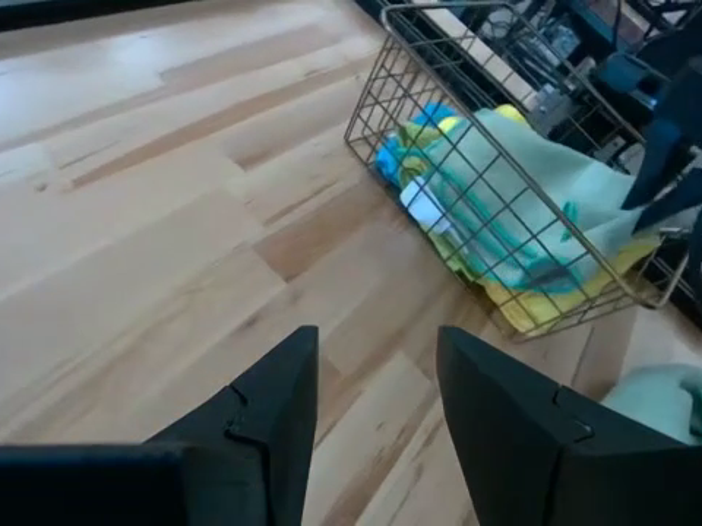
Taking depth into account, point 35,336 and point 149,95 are 20.9 centimeters apart.
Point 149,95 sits 36.5 centimeters from the camera.
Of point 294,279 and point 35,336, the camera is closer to point 35,336.
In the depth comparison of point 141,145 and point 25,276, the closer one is point 25,276.
